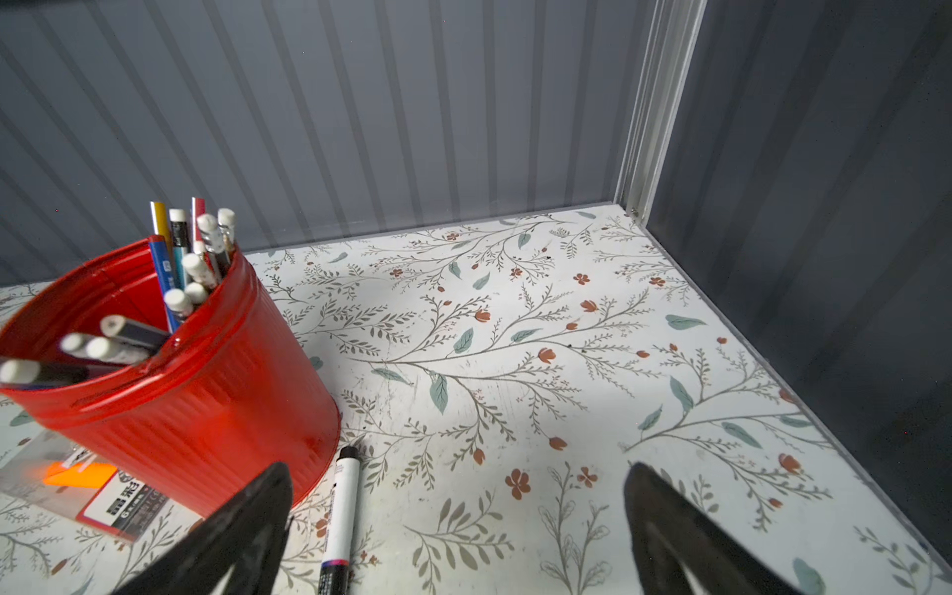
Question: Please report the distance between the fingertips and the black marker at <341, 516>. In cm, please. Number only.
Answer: 15.7

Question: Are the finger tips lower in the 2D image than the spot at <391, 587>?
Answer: no

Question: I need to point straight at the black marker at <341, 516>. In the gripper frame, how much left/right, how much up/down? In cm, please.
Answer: 7.1 left, then 12.4 down

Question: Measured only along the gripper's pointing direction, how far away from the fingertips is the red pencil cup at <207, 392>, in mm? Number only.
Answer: 59

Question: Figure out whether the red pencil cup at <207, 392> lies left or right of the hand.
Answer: left

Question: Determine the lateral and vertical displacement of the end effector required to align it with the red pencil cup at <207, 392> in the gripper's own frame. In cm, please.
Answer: 11.6 left, then 2.3 down

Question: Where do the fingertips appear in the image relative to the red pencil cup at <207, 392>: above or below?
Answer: below

